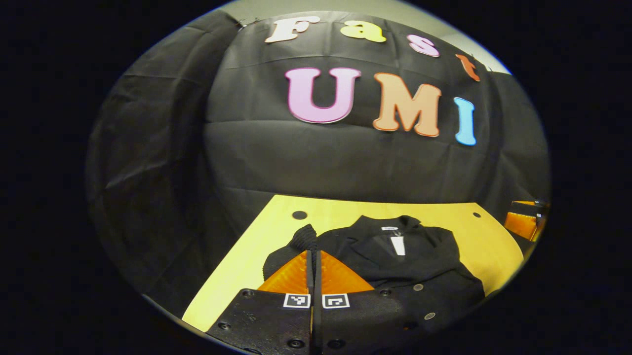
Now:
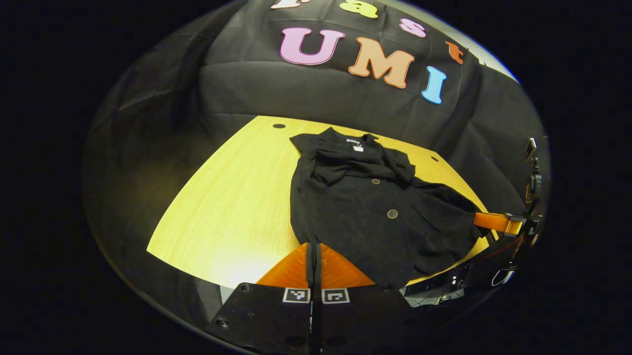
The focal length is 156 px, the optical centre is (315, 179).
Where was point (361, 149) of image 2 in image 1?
[401, 240]
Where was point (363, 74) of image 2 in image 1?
[391, 128]
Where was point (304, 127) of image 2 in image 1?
[330, 215]
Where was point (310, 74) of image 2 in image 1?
[329, 136]
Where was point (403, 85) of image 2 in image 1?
[435, 132]
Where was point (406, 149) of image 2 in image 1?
[447, 215]
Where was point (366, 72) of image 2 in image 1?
[395, 124]
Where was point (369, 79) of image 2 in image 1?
[398, 133]
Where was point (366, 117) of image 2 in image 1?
[399, 183]
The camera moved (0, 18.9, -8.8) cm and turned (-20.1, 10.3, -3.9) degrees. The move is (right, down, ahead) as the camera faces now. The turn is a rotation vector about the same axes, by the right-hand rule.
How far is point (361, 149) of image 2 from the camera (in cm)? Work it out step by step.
Same point in image 1: (401, 240)
Lens distortion: too large to triangulate
Estimated depth ≈ 49.9 cm
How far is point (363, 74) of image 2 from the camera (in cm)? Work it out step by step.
Same point in image 1: (391, 128)
Lens distortion: too large to triangulate
Estimated depth ≈ 57.9 cm
